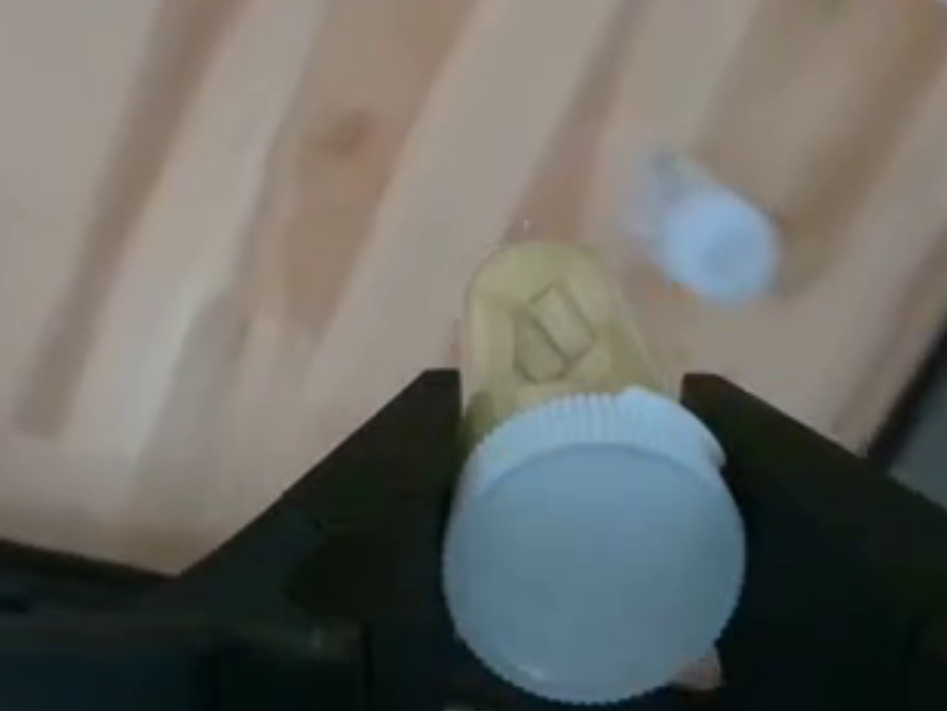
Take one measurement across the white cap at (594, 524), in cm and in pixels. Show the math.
Real size ~ 2.6 cm
Edges: (594, 396), (594, 700)
Apparent size = 700 - 396 = 304 px
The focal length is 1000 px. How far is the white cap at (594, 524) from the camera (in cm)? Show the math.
Distance from the camera = focal length * real size / apparent size = 1000 * 2.6 / 304 = 8.6 cm
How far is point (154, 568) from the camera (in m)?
0.365
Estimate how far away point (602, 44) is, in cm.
32.8
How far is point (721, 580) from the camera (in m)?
0.082
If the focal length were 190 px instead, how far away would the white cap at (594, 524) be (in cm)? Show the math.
Distance from the camera = focal length * real size / apparent size = 190 * 2.6 / 304 = 1.6 cm
